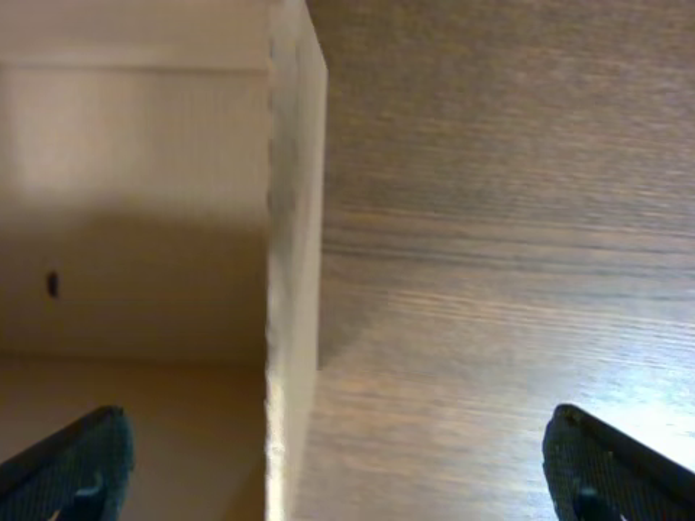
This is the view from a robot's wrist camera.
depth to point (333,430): 227 mm.
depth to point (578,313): 209 mm.
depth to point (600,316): 209 mm.
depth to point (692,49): 183 mm.
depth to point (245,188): 202 mm.
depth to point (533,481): 229 mm.
